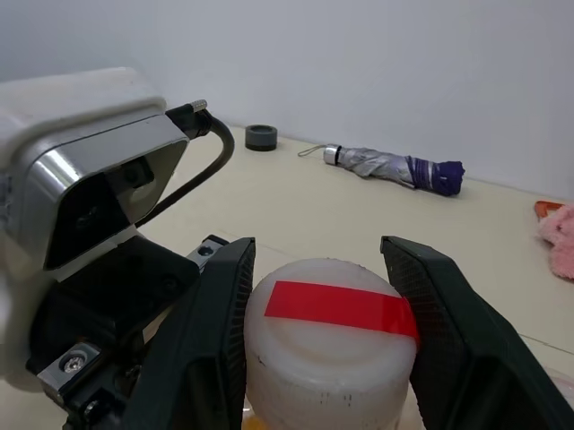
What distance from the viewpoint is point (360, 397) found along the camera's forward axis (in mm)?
65

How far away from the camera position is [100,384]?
4.27 inches

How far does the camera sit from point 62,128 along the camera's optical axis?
87 mm

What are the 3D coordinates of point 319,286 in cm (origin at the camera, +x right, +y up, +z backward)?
(0.8, -1.6, -8.0)

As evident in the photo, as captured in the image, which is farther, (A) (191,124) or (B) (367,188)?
(B) (367,188)

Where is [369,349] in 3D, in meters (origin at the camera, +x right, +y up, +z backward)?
(0.017, -0.027, -0.069)

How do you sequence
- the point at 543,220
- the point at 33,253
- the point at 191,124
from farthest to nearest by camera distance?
1. the point at 543,220
2. the point at 191,124
3. the point at 33,253

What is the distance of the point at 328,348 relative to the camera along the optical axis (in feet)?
0.228

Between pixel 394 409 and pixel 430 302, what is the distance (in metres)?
0.023

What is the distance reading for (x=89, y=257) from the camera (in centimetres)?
12.9

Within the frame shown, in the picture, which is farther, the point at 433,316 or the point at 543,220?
the point at 543,220

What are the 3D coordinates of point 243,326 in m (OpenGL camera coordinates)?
(-0.008, -0.024, -0.075)

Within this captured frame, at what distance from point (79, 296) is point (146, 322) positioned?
2.4 cm

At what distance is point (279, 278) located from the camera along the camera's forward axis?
8.5 cm

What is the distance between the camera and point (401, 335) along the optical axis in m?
0.072

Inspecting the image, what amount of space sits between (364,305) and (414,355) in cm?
1.4

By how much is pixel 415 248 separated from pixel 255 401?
0.051 metres

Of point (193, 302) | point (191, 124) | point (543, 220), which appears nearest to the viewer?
point (193, 302)

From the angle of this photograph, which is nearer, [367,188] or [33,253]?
[33,253]

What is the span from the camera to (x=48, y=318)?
0.120 metres

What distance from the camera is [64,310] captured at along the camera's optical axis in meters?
0.118

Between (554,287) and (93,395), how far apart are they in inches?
17.97
